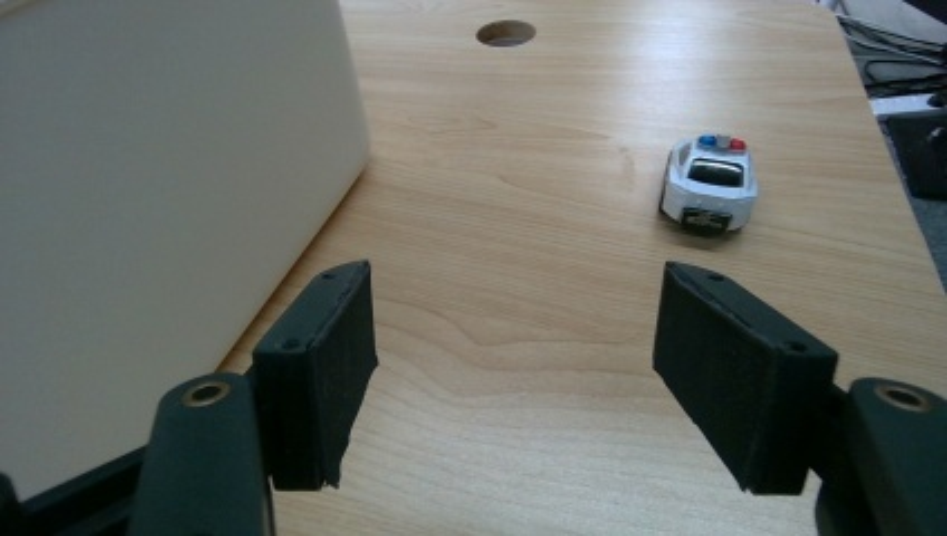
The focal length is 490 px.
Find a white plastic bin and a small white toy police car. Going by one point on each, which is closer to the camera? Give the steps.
White plastic bin: pixel (146, 202), depth ~ 15.7 cm
Small white toy police car: pixel (709, 186), depth ~ 22.2 cm
Comparison: 15.7 < 22.2
Answer: white plastic bin
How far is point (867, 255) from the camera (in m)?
0.223
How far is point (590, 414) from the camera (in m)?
0.186
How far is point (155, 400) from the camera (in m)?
0.175
